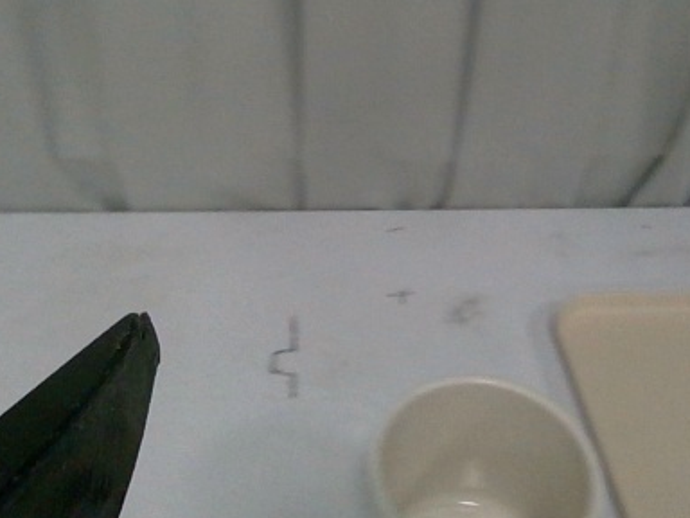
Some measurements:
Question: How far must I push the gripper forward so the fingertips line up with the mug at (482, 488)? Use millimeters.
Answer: About 164 mm

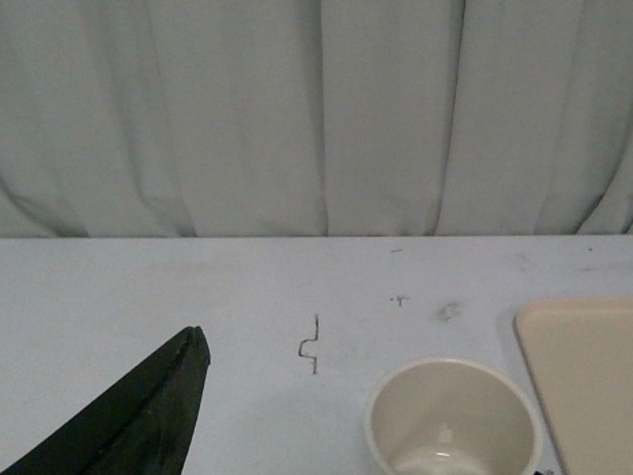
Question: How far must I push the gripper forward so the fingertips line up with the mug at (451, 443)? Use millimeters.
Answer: About 170 mm

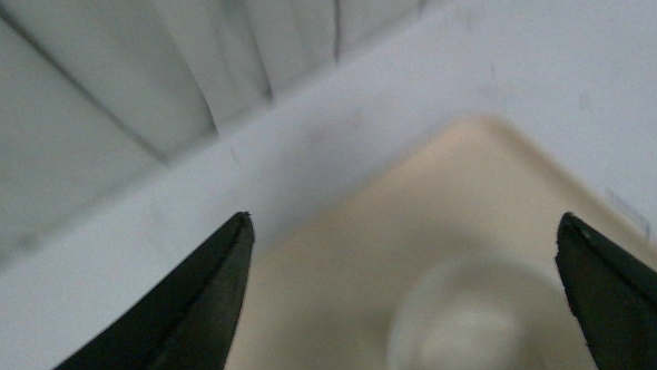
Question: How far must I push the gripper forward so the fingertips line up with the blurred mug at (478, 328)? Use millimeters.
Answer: About 84 mm

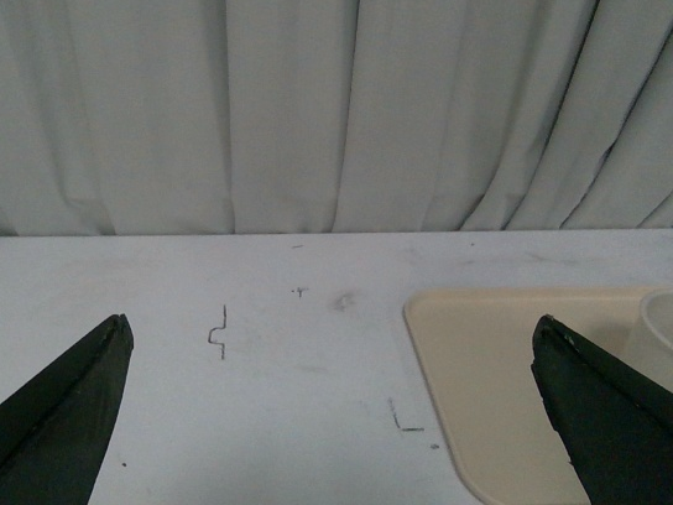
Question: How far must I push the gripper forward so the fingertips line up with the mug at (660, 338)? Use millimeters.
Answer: About 163 mm

